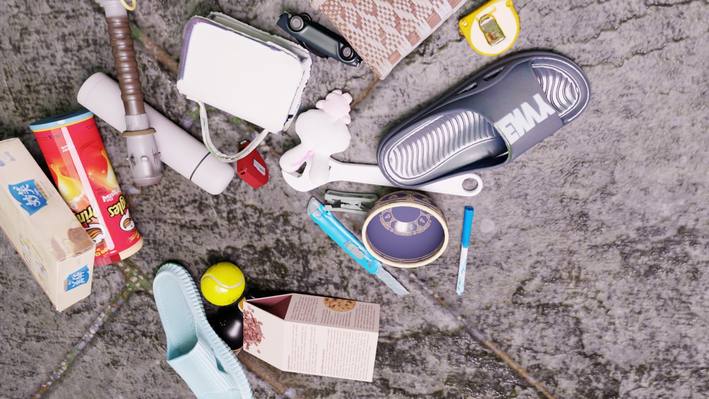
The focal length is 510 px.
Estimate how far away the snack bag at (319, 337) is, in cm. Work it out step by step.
Edges: (242, 325), (377, 343)
Real span across the view ≈ 20.8 cm
Span in pixels = √((377 − 242)² + (343 − 325)²) = 136 px
Depth = focal length × real span ÷ span in pixels = 510 × 20.8 ÷ 136 = 78.0 cm
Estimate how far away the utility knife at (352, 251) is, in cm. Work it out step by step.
Edges: (308, 202), (401, 295)
Real span across the view ≈ 19.3 cm
Span in pixels = √((401 − 308)² + (295 − 202)²) = 132 px
Depth = focal length × real span ÷ span in pixels = 510 × 19.3 ÷ 132 = 74.6 cm
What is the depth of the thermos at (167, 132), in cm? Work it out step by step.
Edges: (83, 83), (228, 184)
Real span across the view ≈ 24.5 cm
Span in pixels = √((228 − 83)² + (184 − 83)²) = 177 px
Depth = focal length × real span ÷ span in pixels = 510 × 24.5 ÷ 177 = 70.6 cm
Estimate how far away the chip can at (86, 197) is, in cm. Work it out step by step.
Edges: (59, 114), (124, 259)
Real span across the view ≈ 23.0 cm
Span in pixels = √((124 − 59)² + (259 − 114)²) = 159 px
Depth = focal length × real span ÷ span in pixels = 510 × 23.0 ÷ 159 = 73.8 cm
